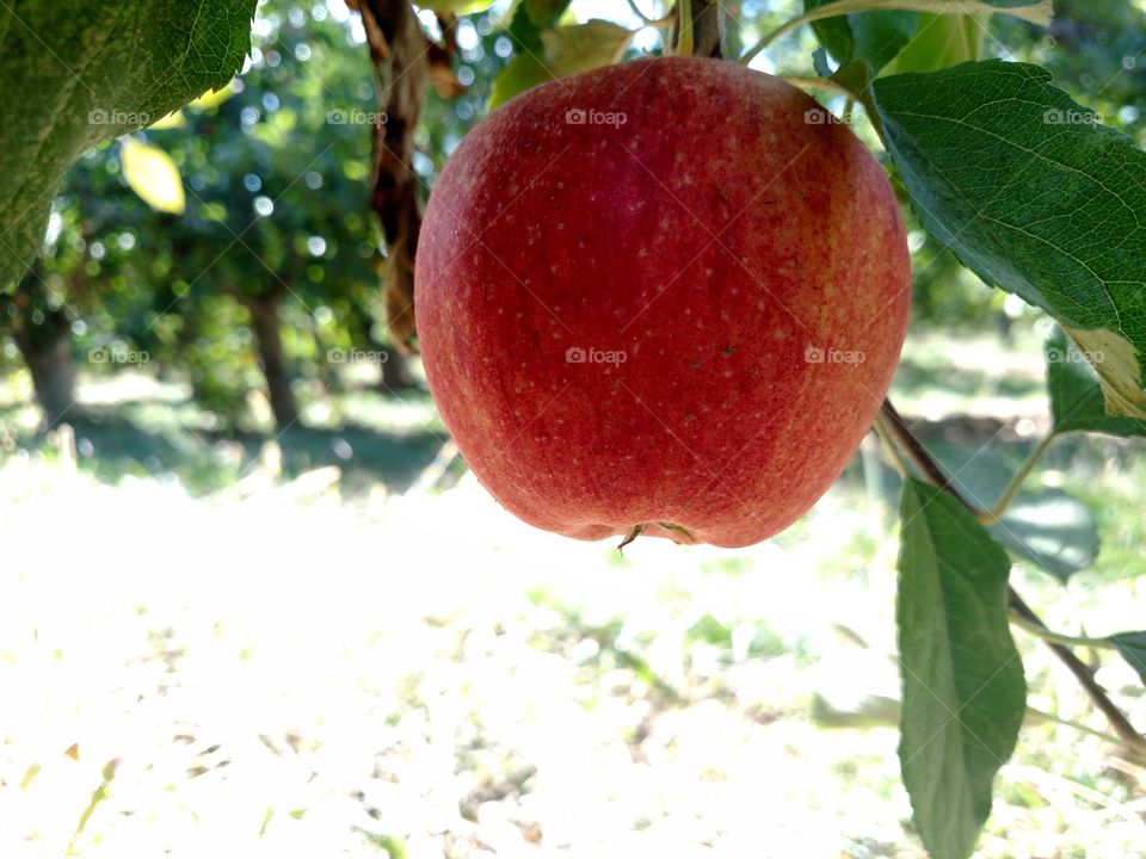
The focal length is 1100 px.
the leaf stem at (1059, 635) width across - 0.002 meters
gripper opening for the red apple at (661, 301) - 0.073 meters
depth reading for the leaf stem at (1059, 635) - 0.232 meters
